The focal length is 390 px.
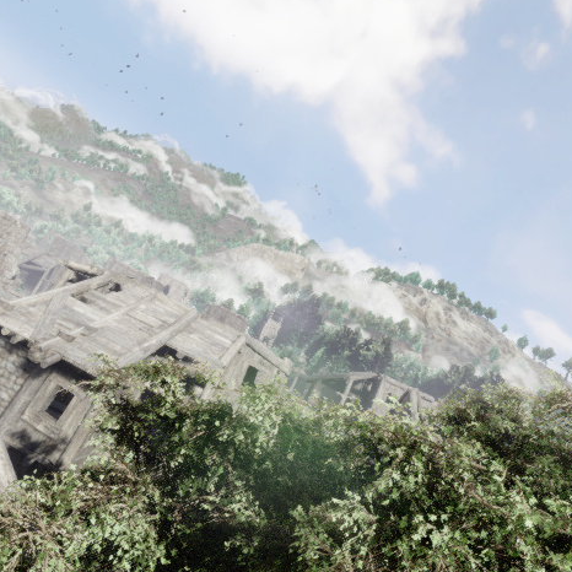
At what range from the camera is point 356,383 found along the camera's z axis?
43.2 metres

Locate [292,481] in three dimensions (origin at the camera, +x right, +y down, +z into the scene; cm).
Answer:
(12, 333, 710)

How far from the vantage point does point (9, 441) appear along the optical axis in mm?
12604

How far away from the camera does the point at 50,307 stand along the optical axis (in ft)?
47.4

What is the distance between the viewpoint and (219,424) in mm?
6017

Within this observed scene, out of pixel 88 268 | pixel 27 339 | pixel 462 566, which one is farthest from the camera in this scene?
pixel 88 268

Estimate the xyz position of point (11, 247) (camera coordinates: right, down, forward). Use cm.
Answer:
(-2209, -321, 3195)

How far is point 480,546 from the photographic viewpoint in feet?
13.2

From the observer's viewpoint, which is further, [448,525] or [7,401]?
[7,401]

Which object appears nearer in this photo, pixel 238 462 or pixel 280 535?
pixel 280 535

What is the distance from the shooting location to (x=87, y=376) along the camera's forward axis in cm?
1304

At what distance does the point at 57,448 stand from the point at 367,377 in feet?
91.8

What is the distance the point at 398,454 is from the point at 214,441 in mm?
3197

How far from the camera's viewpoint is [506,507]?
16.9ft

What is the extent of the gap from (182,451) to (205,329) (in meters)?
11.3

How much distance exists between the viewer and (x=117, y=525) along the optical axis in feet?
18.5

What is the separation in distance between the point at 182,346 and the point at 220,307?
3463 centimetres

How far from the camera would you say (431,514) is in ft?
13.6

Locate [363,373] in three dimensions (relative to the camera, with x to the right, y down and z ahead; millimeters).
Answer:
(7550, 8355, 38861)

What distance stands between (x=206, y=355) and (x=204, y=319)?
12.9 feet

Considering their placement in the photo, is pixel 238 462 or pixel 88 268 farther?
pixel 88 268

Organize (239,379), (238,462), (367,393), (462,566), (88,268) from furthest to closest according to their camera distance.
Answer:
1. (367,393)
2. (88,268)
3. (239,379)
4. (238,462)
5. (462,566)

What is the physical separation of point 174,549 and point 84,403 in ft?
27.4
